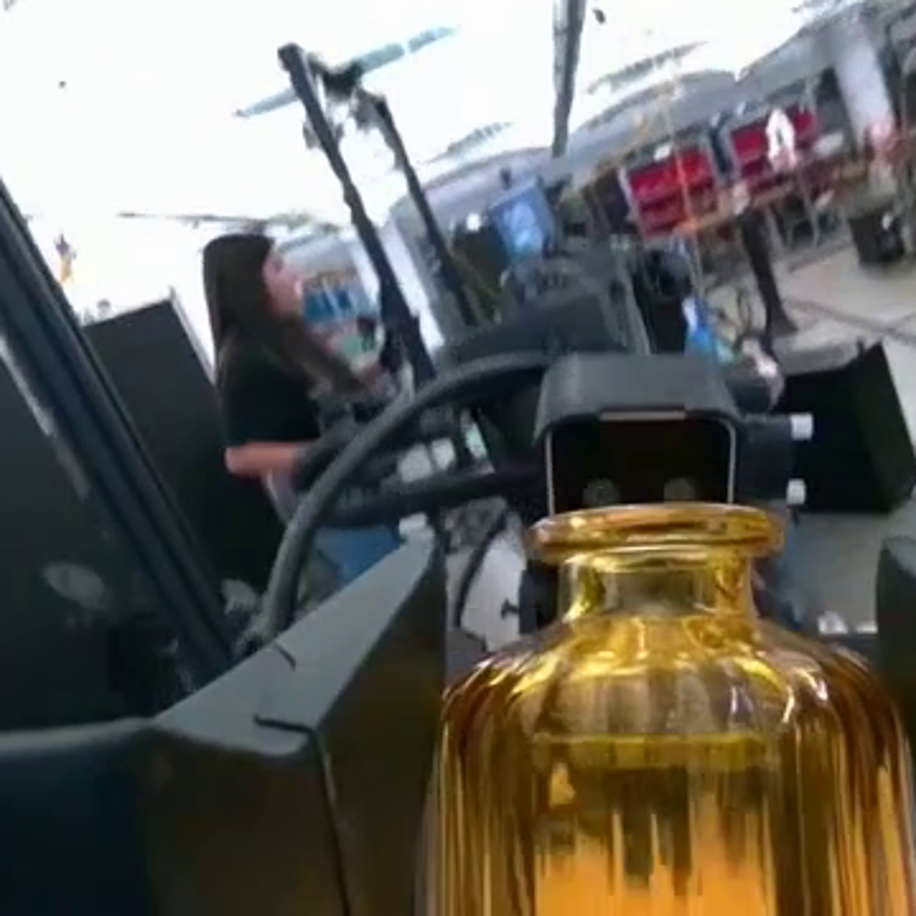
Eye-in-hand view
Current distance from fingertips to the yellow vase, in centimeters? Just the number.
3
